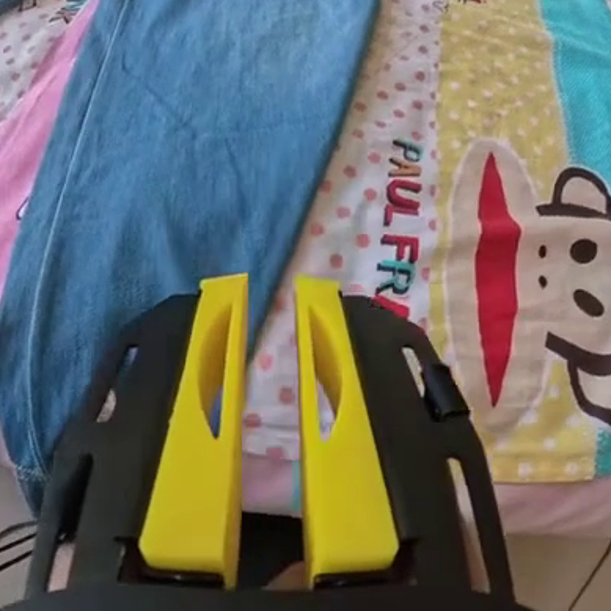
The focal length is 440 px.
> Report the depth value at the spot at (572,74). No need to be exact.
The spot at (572,74) sits 0.32 m from the camera.
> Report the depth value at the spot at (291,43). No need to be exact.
The spot at (291,43) sits 0.28 m from the camera.
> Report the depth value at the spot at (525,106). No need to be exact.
The spot at (525,106) sits 0.30 m from the camera.
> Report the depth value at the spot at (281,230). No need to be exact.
The spot at (281,230) sits 0.24 m from the camera.
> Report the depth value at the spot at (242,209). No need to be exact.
The spot at (242,209) sits 0.24 m from the camera.
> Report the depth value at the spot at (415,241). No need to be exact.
The spot at (415,241) sits 0.24 m from the camera.
